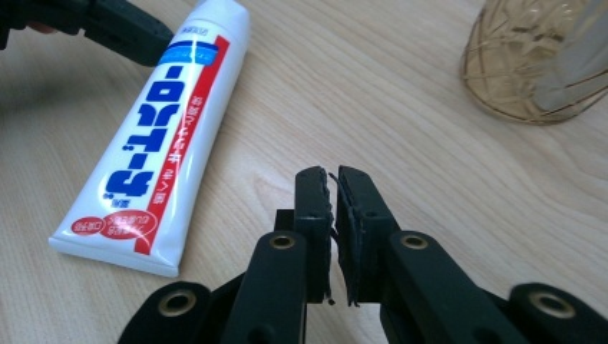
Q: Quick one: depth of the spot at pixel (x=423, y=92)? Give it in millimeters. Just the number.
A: 181
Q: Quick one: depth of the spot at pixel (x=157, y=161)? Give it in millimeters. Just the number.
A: 137
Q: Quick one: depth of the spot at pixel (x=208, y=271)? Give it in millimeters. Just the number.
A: 135
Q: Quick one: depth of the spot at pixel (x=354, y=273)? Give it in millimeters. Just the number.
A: 81
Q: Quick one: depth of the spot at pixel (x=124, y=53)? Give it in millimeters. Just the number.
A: 172
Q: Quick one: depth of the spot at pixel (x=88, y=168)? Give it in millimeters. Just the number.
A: 169
